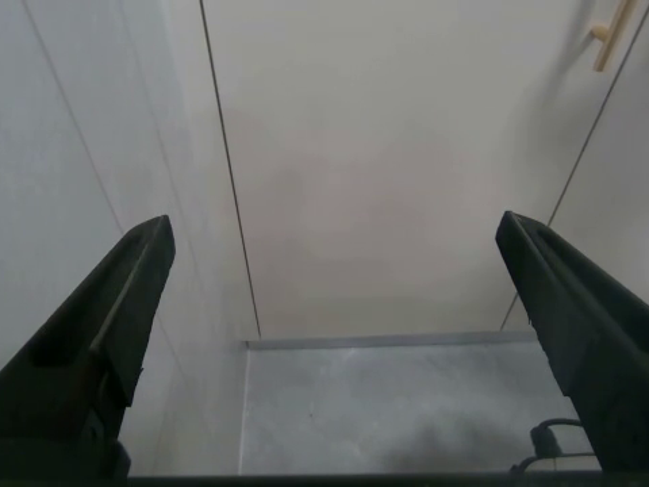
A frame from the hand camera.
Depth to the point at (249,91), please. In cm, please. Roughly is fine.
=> I'd say 45 centimeters.
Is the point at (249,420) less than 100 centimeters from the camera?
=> yes
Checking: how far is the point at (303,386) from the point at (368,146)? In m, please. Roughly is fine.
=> About 0.42 meters, straight-line.
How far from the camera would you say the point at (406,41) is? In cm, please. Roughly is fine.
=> I'd say 42 centimeters.
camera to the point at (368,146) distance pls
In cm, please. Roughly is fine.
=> Looks like 50 centimeters.
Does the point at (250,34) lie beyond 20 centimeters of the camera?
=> yes
